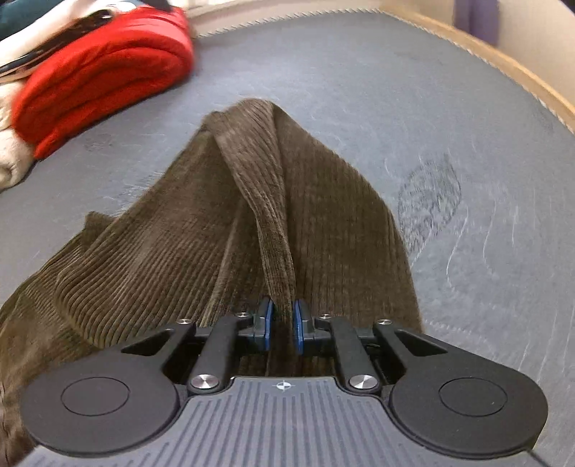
**Question:** How far does pixel x=337, y=293 lie from the point of view of this shot? Answer in centimetres.
**Answer:** It's roughly 16.6 cm from the lens.

**Question:** How far off is pixel x=183, y=97 from whoever took this picture? Answer in centimetres.
**Answer:** Depth: 50.8 cm.

**Question:** In terms of distance from the camera, does pixel x=480, y=134 exceed pixel x=331, y=325?
**Answer:** yep

**Question:** Tell me if pixel x=418, y=121 is farther away than pixel x=195, y=287.
**Answer:** yep

**Question:** Is pixel x=59, y=214 at less than 23 cm from the camera?
**Answer:** nope

